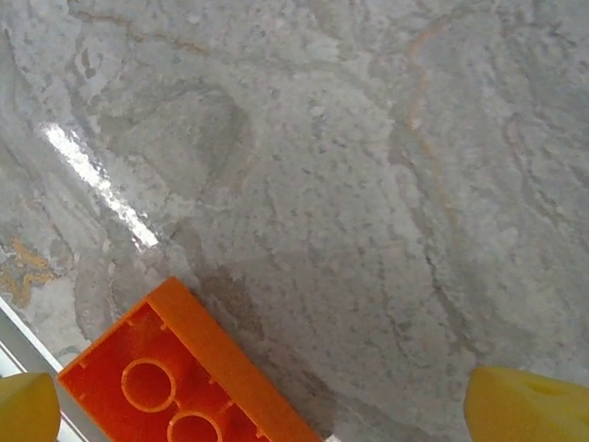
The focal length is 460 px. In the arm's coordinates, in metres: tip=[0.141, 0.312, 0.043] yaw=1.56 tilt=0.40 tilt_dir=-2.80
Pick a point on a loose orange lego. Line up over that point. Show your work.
Loose orange lego: at (198, 420)
Going straight down, the gripper lands at: (277, 343)
Error right in the picture: about -0.018 m
Error up in the picture: about -0.015 m
Picture right, in the arm's axes = (cos(yaw), sin(yaw)) = (cos(1.56), sin(1.56)) = (0.011, 1.000)
Picture up, in the arm's axes = (-sin(yaw), cos(yaw)) = (-1.000, 0.011)
Move = error right * picture right + error up * picture up = -0.018 * (0.011, 1.000) + (-0.015) * (-1.000, 0.011) = (0.015, -0.018) m
Goal = tip + move = (0.141, 0.312) + (0.015, -0.018) = (0.156, 0.294) m
Distance to move = sqrt(0.015^2 + (-0.018)^2) = 0.023 m
Lined up to begin with (within 0.02 m)? 0.023 >= 0.02, so no
